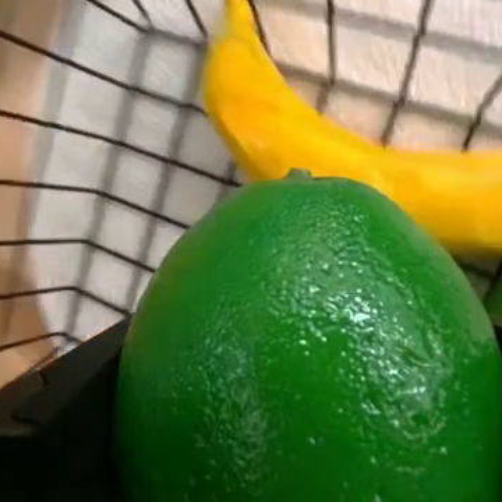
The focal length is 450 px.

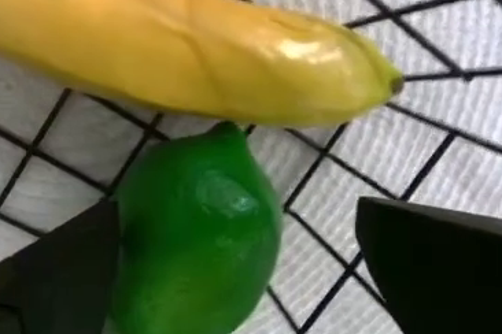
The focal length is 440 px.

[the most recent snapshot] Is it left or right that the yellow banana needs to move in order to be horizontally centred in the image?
right

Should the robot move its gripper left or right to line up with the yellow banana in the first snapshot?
right

